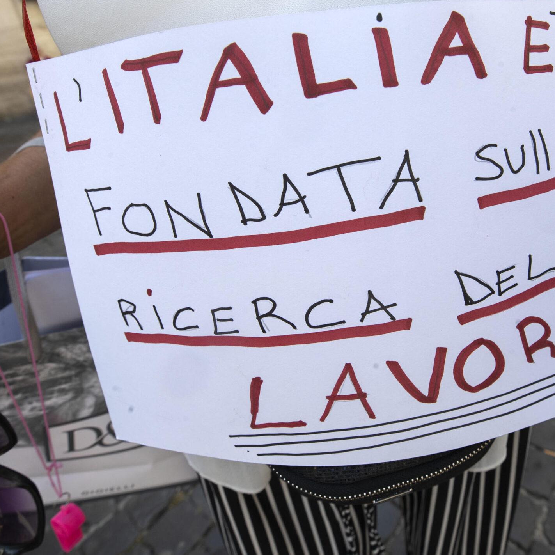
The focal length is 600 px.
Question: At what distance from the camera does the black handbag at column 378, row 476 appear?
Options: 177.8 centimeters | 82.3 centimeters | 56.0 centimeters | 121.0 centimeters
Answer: 56.0 centimeters

